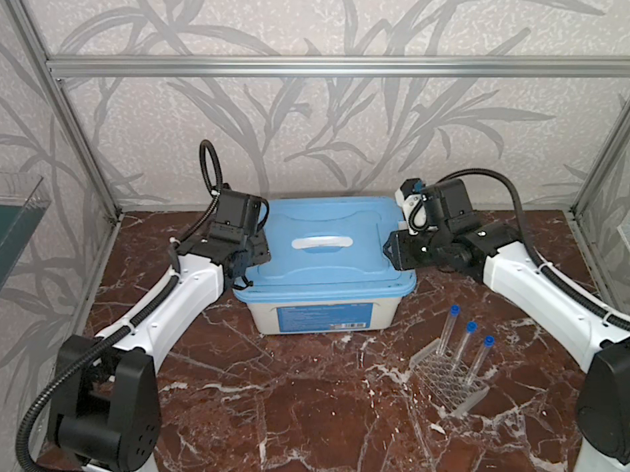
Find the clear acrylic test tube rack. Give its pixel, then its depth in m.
(454, 389), 0.907 m
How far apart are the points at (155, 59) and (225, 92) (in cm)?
14.8
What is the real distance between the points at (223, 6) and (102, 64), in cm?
26.8
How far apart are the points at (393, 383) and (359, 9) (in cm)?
70.6
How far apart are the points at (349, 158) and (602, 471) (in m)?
0.819
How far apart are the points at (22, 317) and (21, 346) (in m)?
0.055
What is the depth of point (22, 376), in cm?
92.2
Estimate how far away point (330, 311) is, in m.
0.930
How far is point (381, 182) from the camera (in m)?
1.228
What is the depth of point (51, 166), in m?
1.026
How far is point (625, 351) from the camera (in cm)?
48.0
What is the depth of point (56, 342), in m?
1.041
